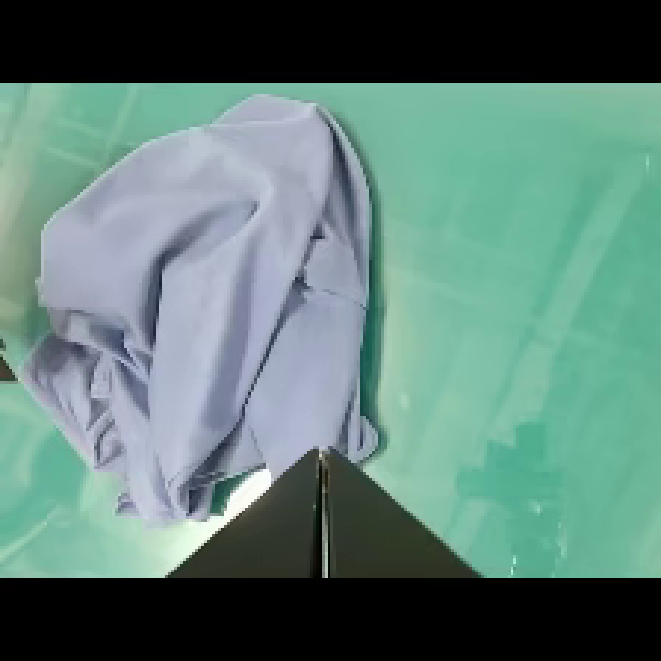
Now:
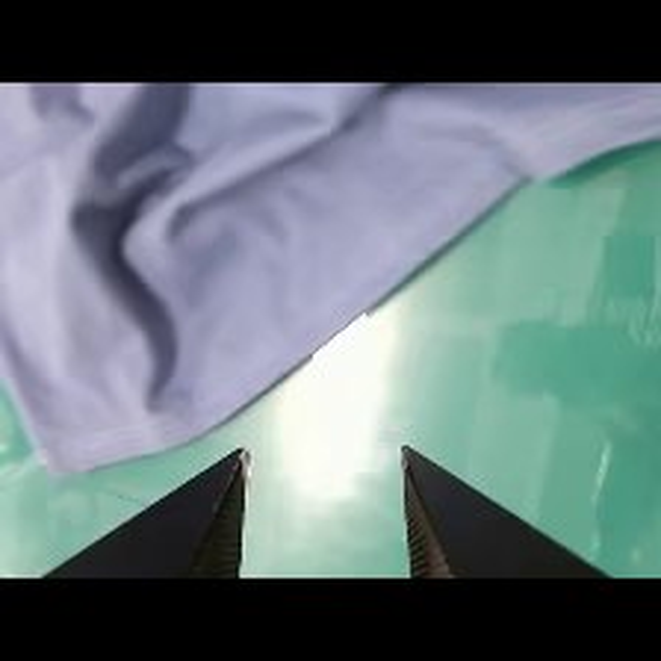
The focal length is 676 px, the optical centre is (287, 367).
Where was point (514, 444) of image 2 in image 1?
out of view
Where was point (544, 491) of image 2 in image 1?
out of view
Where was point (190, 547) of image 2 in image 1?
on the gripper
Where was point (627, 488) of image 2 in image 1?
out of view
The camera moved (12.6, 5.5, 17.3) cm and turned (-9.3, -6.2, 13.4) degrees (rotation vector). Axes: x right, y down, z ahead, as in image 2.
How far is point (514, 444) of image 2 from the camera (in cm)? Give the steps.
In image 1: out of view, so can't triangulate
Depth ≈ 33.1 cm
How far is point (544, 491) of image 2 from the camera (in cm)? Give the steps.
In image 1: out of view, so can't triangulate
Depth ≈ 32.8 cm
